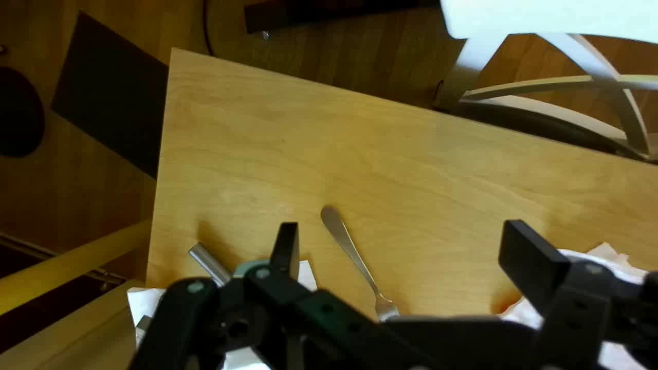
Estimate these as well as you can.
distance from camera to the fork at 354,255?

19.1in

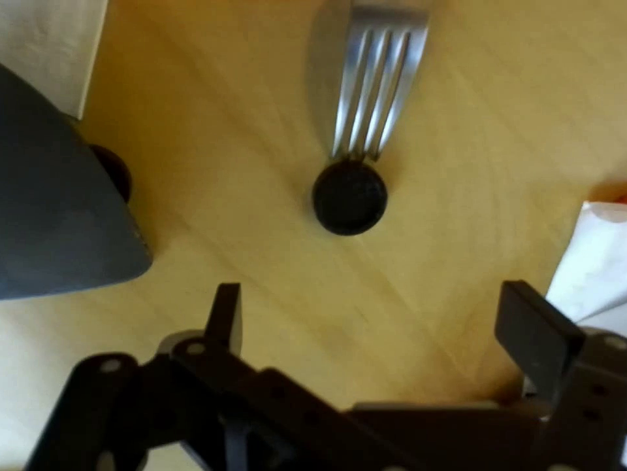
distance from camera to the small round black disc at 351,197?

7.8in

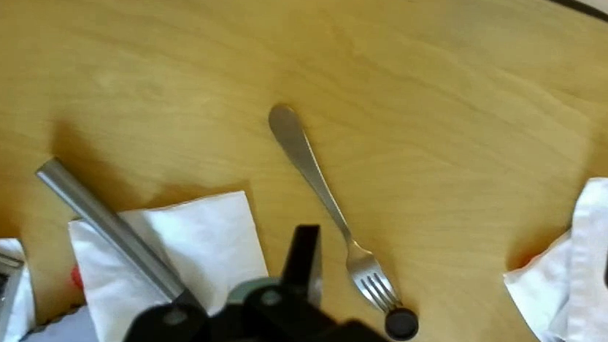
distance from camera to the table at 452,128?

16.7in

